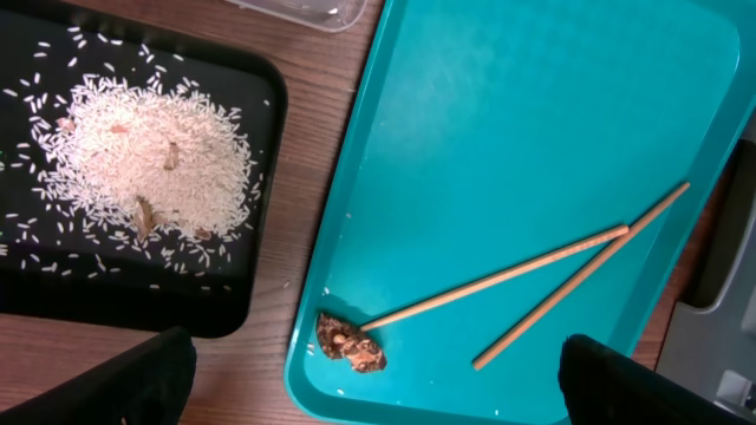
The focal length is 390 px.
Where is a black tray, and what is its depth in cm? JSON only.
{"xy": [195, 302], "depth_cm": 28.4}
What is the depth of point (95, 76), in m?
0.239
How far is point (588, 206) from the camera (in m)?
0.318
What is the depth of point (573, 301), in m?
0.341
